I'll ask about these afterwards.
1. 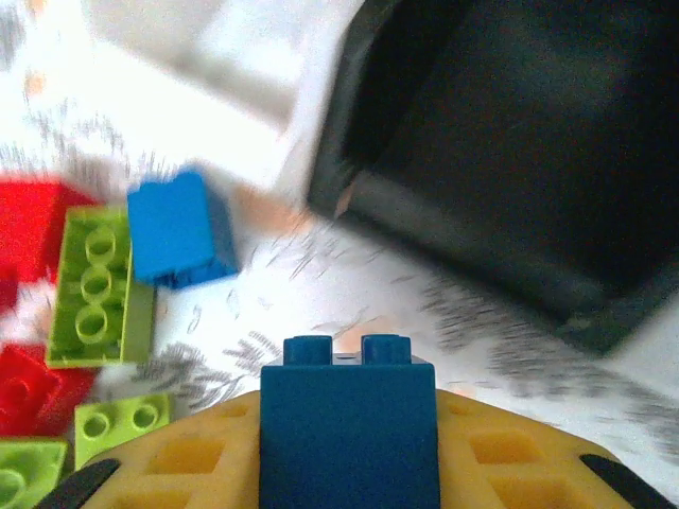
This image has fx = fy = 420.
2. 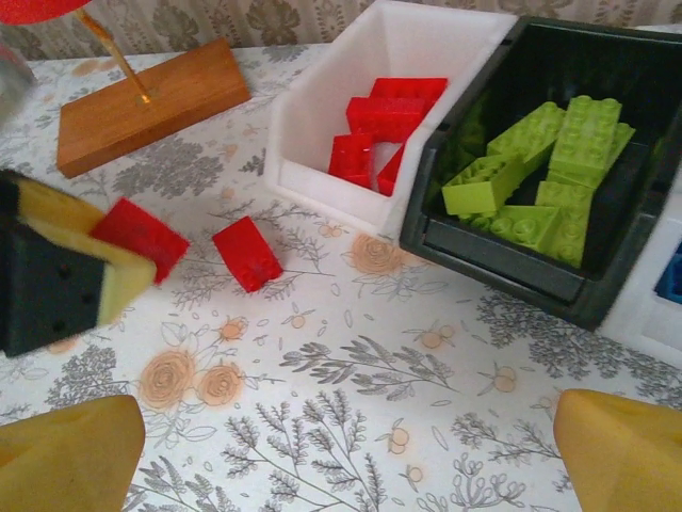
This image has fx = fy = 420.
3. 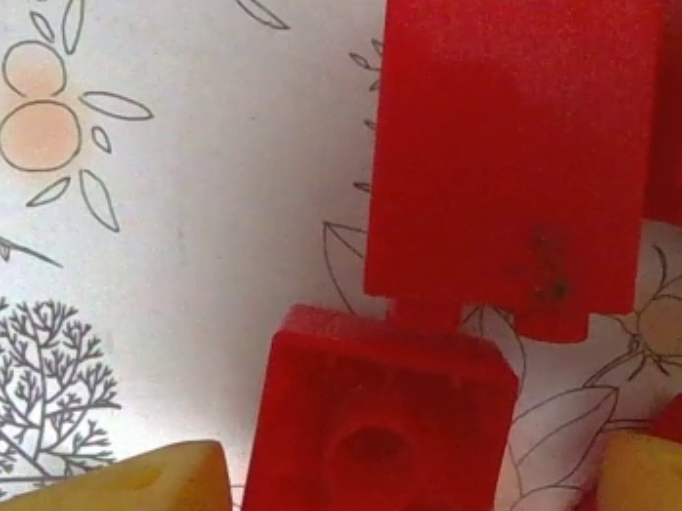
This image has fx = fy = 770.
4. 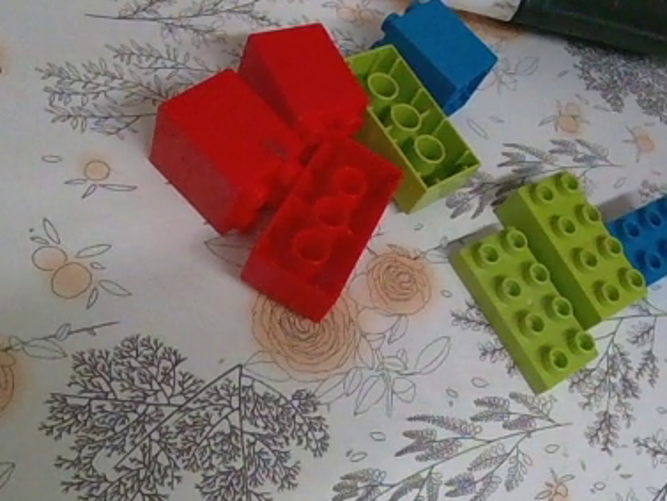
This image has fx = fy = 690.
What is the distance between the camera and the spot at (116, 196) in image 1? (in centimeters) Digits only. 20.1
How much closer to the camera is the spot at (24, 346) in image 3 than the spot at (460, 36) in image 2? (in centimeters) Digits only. 18.8
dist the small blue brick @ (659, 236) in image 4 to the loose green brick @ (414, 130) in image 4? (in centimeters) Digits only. 12.1
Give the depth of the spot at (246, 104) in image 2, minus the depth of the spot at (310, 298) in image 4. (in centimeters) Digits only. 21.4
